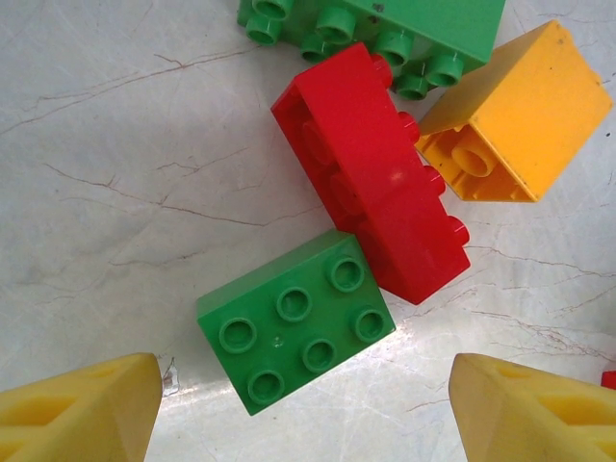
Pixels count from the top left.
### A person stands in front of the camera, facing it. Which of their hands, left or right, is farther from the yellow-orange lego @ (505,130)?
Right.

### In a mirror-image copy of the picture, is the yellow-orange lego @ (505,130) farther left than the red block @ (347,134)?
Yes.

